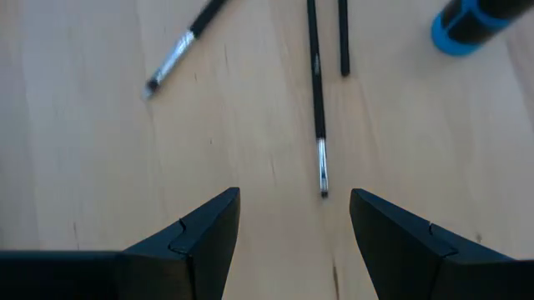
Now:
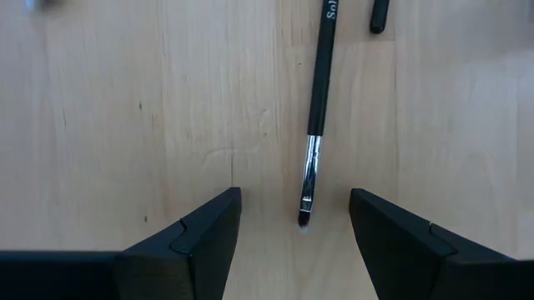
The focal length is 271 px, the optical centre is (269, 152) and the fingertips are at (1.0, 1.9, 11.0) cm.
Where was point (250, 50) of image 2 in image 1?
[274, 97]
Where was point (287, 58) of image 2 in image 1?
[296, 98]
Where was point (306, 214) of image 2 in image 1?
[325, 192]
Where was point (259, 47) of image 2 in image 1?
[279, 94]
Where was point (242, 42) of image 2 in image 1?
[268, 94]
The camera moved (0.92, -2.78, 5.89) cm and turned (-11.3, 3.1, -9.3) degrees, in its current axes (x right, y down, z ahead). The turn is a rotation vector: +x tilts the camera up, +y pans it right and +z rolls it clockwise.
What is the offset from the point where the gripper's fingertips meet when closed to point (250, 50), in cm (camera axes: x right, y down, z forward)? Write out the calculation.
Same point in image 1: (274, 97)
Lens distortion: small
Corrected for the turn = (274, 97) rotated by (11.3, -3.1, 9.3) degrees = (273, 39)
Shift in x = 273 - 250 = 23 px
Pixels from centre = 273 - 269 = 4 px
Depth = (focal length * move right - pixels from centre * move ahead) / shift = (271 * 0.92 - 4 * 5.89) / 23 = (249.32 - 23.56) / 23 = 225.76 / 23 = 9.8 cm
Right of the camera = (x - centre x) * depth / focal length = (250 - 269) * 9.8 / 271 = -0.7 cm
Down from the camera = (y - centre y) * depth / focal length = (50 - 152) * 9.8 / 271 = -3.7 cm
Offset = (right, down, depth) - fingertips = (-0.7, -3.7, 9.8) - (1.0, 1.9, 11.0) = (-1.7, -5.6, -1.2) cm
Would closing now pinch that exact spot? no
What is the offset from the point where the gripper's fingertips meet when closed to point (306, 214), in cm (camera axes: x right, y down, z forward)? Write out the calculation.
Same point in image 1: (325, 192)
Lens distortion: small
Corrected for the turn = (325, 192) rotated by (11.3, -3.1, 9.3) degrees = (307, 146)
Shift in y = 146 - 214 = -68 px
Pixels from centre = 146 - 152 = -6 px
Depth = (focal length * move down - pixels from centre * move ahead) / shift = (271 * (-2.78) - (-6) * 5.89) / (-68) = (-753.38 - (-35.34)) / (-68) = -718.04 / (-68) = 10.6 cm
Right of the camera = (x - centre x) * depth / focal length = (306 - 269) * 10.6 / 271 = 1.4 cm
Down from the camera = (y - centre y) * depth / focal length = (214 - 152) * 10.6 / 271 = 2.4 cm
Offset = (right, down, depth) - fingertips = (1.4, 2.4, 10.6) - (1.0, 1.9, 11.0) = (0.4, 0.5, -0.4) cm
Would closing now pinch that exact spot? yes
